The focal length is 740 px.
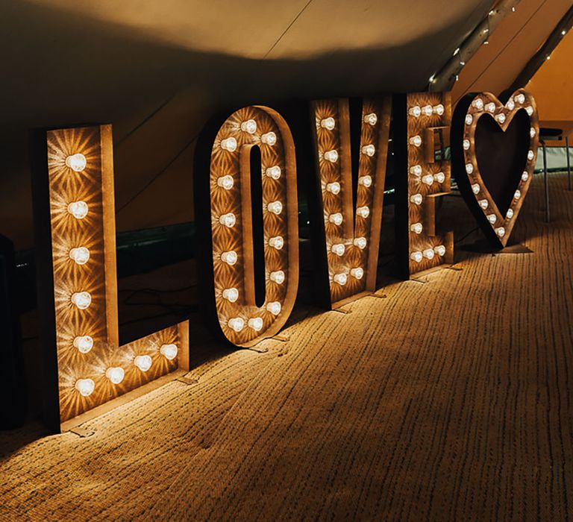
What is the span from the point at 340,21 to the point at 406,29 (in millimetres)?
515

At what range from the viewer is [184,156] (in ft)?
7.90

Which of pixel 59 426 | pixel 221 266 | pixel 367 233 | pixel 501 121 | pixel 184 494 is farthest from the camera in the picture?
pixel 501 121

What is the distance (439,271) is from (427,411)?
127 centimetres

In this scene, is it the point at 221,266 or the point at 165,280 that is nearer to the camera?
the point at 221,266

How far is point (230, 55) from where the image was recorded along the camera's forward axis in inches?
79.1

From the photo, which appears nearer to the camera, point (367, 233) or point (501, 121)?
point (367, 233)

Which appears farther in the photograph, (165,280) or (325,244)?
(165,280)

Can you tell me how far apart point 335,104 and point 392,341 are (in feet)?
2.63

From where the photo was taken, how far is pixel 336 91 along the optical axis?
2797mm

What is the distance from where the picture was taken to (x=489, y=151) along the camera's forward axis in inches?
119

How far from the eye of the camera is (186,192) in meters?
2.67

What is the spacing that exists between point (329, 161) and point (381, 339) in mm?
614

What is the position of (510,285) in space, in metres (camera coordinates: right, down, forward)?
(0.81, 0.09, 2.67)

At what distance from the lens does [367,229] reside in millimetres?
2562

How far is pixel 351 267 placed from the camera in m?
2.53

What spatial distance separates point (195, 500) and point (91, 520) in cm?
19

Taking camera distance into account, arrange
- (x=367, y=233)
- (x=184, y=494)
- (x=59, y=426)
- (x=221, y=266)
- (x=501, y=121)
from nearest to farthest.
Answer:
(x=184, y=494)
(x=59, y=426)
(x=221, y=266)
(x=367, y=233)
(x=501, y=121)

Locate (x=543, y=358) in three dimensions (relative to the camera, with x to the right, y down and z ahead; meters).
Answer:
(0.69, 0.26, 1.98)

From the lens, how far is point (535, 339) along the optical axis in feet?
6.95

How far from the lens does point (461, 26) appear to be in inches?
122

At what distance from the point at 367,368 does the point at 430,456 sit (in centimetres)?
47

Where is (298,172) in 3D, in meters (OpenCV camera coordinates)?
(0.05, -0.39, 3.24)
